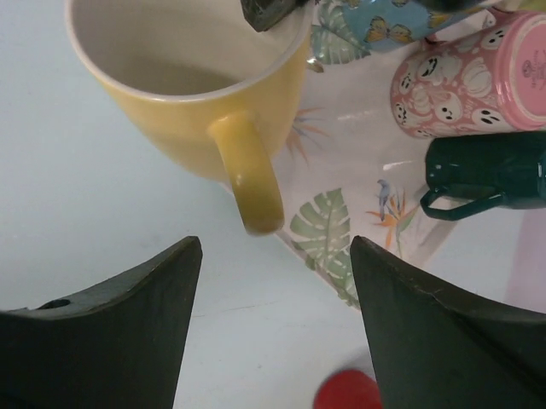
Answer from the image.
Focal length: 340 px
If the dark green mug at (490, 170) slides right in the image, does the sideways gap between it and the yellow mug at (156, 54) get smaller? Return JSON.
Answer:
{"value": "no"}
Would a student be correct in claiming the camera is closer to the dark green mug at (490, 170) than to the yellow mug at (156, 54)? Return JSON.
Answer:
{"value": "no"}
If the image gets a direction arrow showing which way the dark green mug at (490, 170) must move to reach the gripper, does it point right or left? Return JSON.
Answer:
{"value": "left"}
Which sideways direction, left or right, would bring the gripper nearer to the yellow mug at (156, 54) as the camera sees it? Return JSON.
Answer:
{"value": "left"}
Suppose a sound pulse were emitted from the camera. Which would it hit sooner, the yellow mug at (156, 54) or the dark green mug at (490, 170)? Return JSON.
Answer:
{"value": "the yellow mug"}
